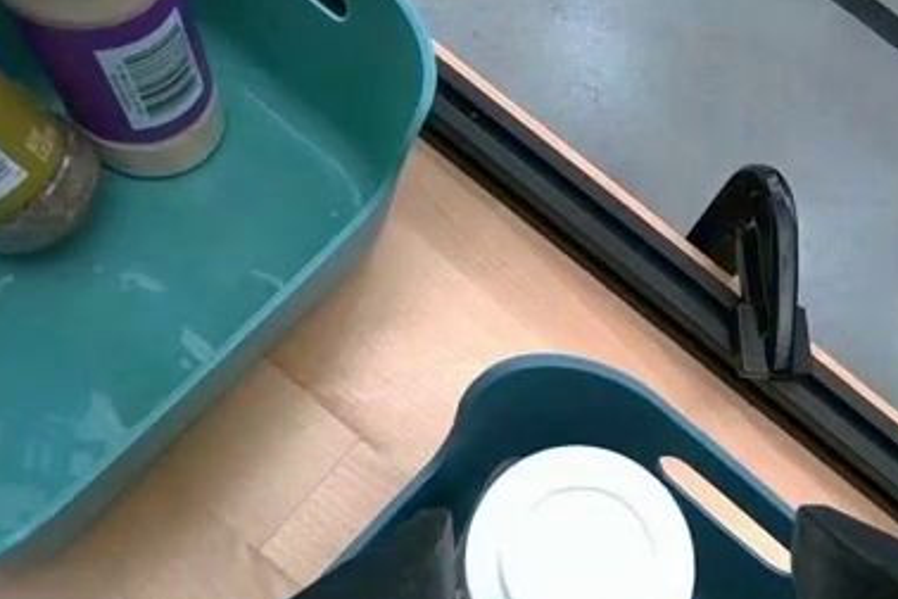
Is the teal bin near x=3, y=379 too far for the gripper's fingertips, given they can travel 10cm at most? True or false?
true
Judging by the photo, is the white-lidded jar near x=578, y=543 more to the left or more to the right than the teal bin near x=3, y=379?
right
Against the white-lidded jar near x=578, y=543 as a reference, what is the depth of the teal bin near x=3, y=379 relative to the camera? Answer farther or closer.
farther
